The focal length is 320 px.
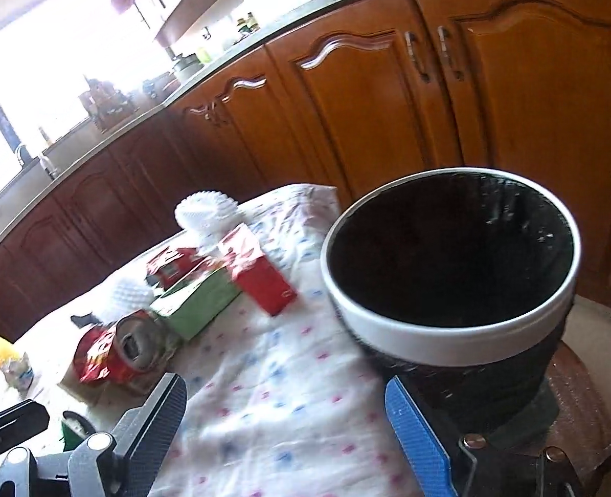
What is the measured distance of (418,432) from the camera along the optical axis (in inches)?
3.10

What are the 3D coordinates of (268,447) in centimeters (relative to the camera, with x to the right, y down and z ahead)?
(-2.0, 11.2, 15.3)

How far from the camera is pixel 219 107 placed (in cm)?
108.5

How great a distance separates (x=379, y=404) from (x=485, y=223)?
205 millimetres

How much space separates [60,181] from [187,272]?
1.322 m

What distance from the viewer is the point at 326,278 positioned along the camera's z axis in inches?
8.42

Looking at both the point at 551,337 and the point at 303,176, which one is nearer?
the point at 551,337

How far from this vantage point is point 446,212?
291mm

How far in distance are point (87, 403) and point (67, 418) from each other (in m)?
0.066

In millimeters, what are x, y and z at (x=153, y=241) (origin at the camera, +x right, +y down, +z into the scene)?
(-773, -55, 1481)

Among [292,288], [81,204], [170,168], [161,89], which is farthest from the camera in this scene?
[161,89]

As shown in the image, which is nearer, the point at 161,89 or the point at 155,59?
the point at 161,89

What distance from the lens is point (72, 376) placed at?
0.746 feet

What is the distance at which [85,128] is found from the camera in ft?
4.772

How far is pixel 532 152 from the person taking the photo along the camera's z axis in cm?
47.0

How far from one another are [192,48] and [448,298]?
2.225 meters

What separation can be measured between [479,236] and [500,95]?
37.3 cm

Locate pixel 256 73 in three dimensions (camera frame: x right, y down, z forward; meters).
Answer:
(-0.135, -0.533, 0.839)

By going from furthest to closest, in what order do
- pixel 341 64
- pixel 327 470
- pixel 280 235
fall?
pixel 341 64, pixel 280 235, pixel 327 470

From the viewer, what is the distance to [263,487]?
135mm

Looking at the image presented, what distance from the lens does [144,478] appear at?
62 mm

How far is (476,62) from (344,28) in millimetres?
285

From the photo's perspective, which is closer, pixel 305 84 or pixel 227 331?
pixel 227 331
